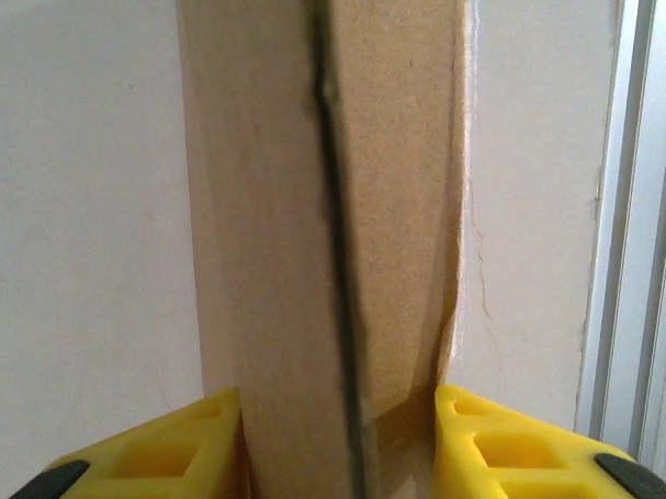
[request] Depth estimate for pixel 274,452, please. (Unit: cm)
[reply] 8.3 cm.
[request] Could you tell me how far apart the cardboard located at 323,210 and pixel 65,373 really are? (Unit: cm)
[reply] 22.4 cm.
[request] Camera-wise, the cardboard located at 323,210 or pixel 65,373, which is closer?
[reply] The cardboard located at 323,210.
